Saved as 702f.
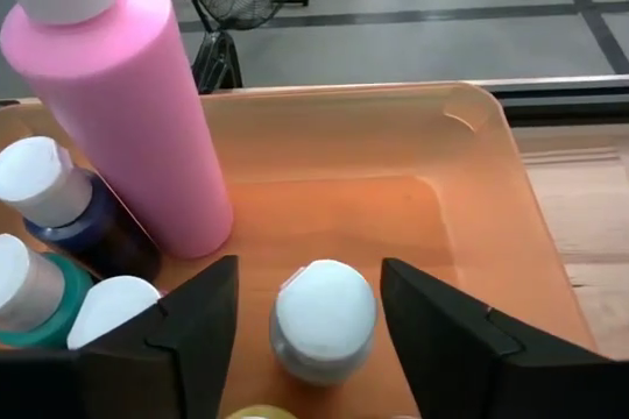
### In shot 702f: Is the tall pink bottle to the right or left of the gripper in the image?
Left

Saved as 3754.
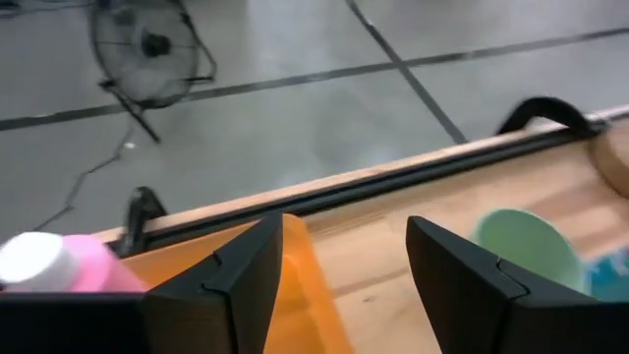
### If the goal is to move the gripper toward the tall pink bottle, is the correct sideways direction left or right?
Left

